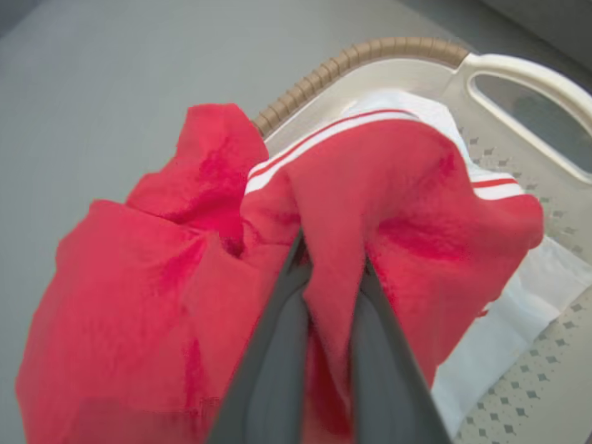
Input: Tell me how far into the scene the surface at (555, 99) sits, measured from the camera.
Output: 141 mm
Input: Which one is more in the foreground, the surface at (19, 210) or the surface at (383, 48)?
Output: The surface at (383, 48)
Input: Q: distance between the surface at (26, 215) and the surface at (19, 210)?
Output: 11 mm
